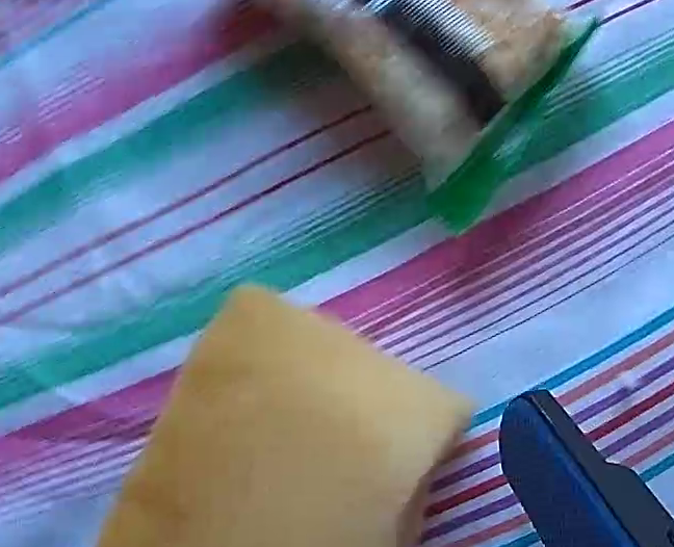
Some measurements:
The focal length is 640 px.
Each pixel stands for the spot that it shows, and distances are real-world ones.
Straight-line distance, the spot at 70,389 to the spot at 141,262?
Measured in 3D, the distance from the spot at 70,389 to the spot at 141,262 is 0.039 metres.
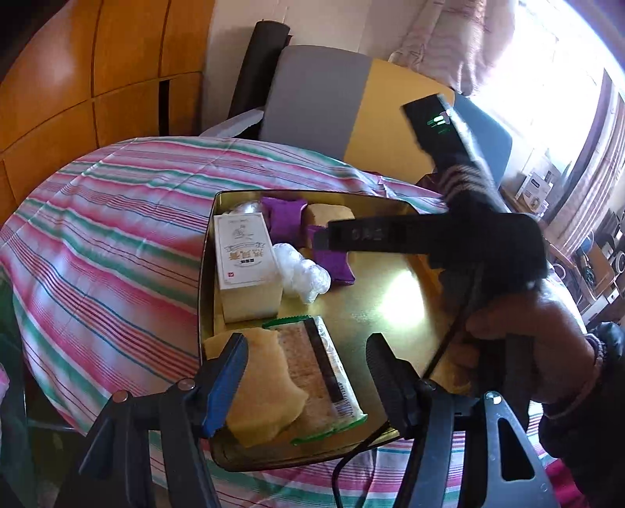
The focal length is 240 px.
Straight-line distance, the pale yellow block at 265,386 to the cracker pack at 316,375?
Measured in 3D, the distance from the pale yellow block at 265,386 to the cracker pack at 316,375 is 0.049 metres.
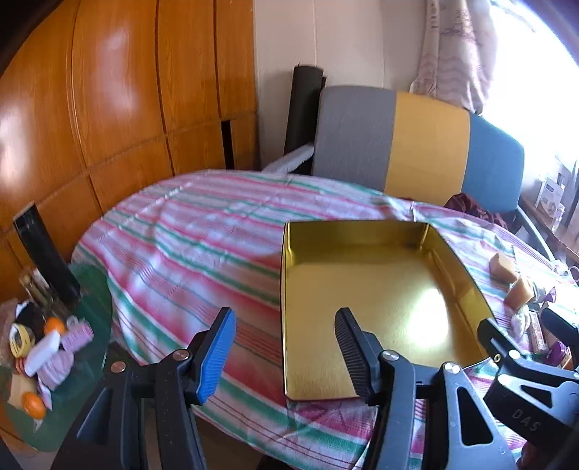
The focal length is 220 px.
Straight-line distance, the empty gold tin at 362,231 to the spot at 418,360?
Measured in 3D, the distance from the empty gold tin at 362,231 to the spot at 418,360 is 0.233 metres.
